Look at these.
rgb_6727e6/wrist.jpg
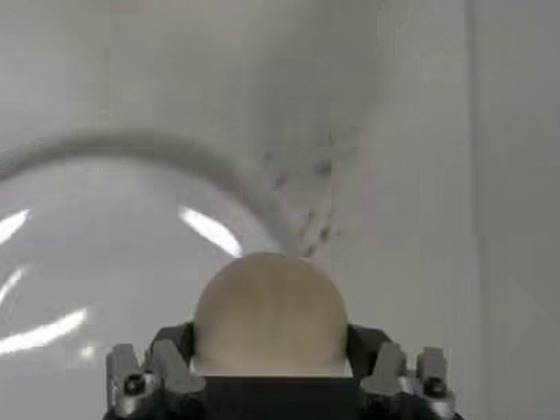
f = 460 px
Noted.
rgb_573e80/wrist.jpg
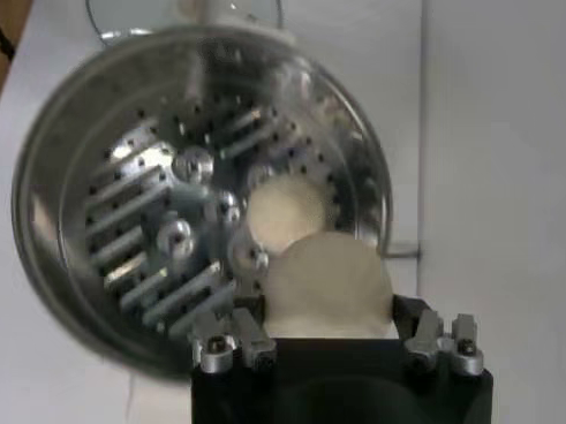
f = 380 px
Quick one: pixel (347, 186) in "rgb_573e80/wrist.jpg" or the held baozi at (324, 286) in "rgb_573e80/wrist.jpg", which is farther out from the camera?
Pixel (347, 186) in "rgb_573e80/wrist.jpg".
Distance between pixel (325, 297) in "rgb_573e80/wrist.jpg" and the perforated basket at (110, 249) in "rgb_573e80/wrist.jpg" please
23.1 cm.
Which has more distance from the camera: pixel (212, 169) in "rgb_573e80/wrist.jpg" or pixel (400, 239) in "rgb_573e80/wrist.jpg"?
Pixel (400, 239) in "rgb_573e80/wrist.jpg".
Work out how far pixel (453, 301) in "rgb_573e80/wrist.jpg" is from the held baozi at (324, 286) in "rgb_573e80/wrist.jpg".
33.4 cm.
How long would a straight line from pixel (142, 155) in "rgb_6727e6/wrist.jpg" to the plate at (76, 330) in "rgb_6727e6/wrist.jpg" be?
14.0 cm.
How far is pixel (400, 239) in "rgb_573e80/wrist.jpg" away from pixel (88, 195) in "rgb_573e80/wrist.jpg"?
41.4 cm.
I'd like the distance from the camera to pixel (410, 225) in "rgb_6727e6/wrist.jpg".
40.1 cm.
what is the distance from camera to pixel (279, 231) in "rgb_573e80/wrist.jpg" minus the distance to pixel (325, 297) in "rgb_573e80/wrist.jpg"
13.7 cm.
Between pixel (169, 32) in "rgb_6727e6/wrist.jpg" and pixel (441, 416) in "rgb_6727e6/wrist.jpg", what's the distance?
32.0 cm.
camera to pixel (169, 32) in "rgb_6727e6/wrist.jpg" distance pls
35.1 cm.
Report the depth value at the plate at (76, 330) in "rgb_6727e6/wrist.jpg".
32.8 cm.
